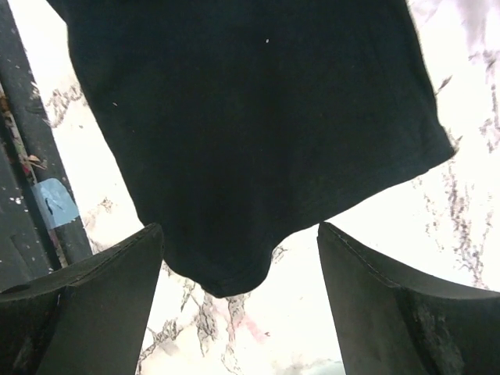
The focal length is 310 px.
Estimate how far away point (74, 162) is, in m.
0.187
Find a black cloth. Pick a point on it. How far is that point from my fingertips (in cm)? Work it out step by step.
Where the fingertips would meet: at (239, 229), depth ≈ 14.9 cm
Black cloth: at (252, 117), depth ≈ 17.8 cm
Ahead = object depth - fingertip depth = 17.8 - 14.9 = 2.9 cm
Right of the fingertips ≈ 0.6 cm
Down from the fingertips ≈ -6.1 cm
Distance = √(ahead² + right² + down²) = √(2.9² + 0.6² + (-6.1)²) = 6.8 cm
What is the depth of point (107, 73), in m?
0.159
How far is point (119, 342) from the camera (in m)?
0.098
